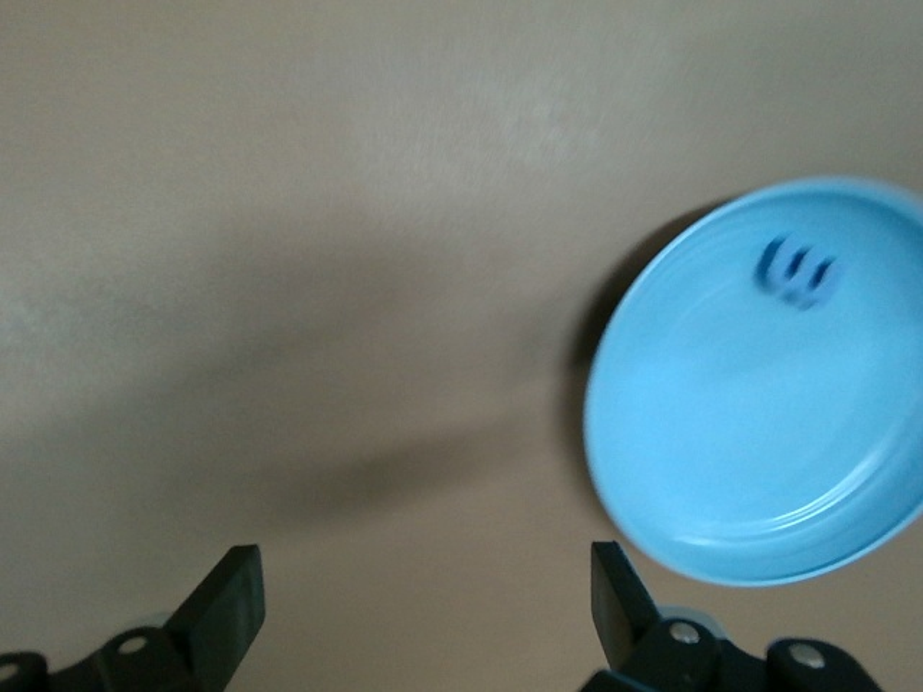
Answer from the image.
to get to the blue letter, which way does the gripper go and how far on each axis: Move 168 mm right, 86 mm up and 105 mm forward.
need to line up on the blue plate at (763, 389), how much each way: 162 mm right and 25 mm up to line up with the blue plate.
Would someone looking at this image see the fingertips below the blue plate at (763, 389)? Yes.
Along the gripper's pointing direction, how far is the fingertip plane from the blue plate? Around 117 mm to go.
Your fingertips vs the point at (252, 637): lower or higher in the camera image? The fingertips are higher in the camera image.
